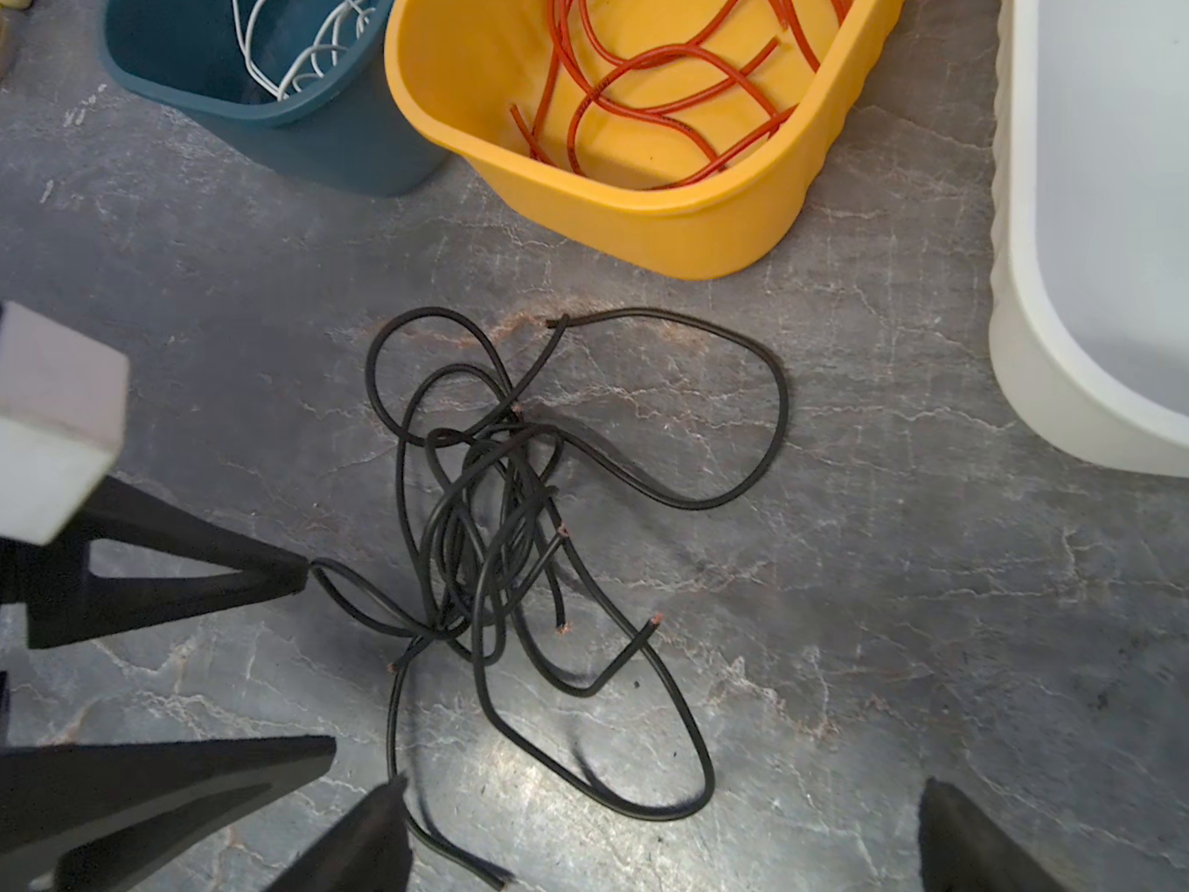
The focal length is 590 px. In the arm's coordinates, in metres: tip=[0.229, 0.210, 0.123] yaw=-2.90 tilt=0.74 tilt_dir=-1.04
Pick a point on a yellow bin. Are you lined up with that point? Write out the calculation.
Yellow bin: at (469, 44)
Spot straight below the gripper: (740, 718)
Error right in the image ≈ -0.093 m
Error up in the image ≈ 0.242 m
Image right, in the arm's axes = (cos(yaw), sin(yaw)) = (cos(-2.90), sin(-2.90)) = (-0.971, -0.239)
Image up, in the arm's axes = (-sin(yaw), cos(yaw)) = (0.239, -0.971)
Move = error right * image right + error up * image up = -0.093 * (-0.971, -0.239) + 0.242 * (0.239, -0.971) = (0.148, -0.213) m
Goal = tip + move = (0.229, 0.210) + (0.148, -0.213) = (0.377, -0.003) m
Length of the move = sqrt(0.148^2 + (-0.213)^2) = 0.259 m
Lined up (within 0.02 m)? 0.259 >= 0.02, so no
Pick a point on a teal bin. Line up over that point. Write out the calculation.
Teal bin: at (334, 135)
Spot straight below the gripper: (740, 718)
Error right in the image ≈ -0.146 m
Error up in the image ≈ 0.208 m
Image right, in the arm's axes = (cos(yaw), sin(yaw)) = (cos(-2.90), sin(-2.90)) = (-0.971, -0.239)
Image up, in the arm's axes = (-sin(yaw), cos(yaw)) = (0.239, -0.971)
Move = error right * image right + error up * image up = -0.146 * (-0.971, -0.239) + 0.208 * (0.239, -0.971) = (0.191, -0.167) m
Goal = tip + move = (0.229, 0.210) + (0.191, -0.167) = (0.420, 0.043) m
Length of the move = sqrt(0.191^2 + (-0.167)^2) = 0.254 m
Lined up before moving (within 0.02 m)? 0.254 >= 0.02, so no
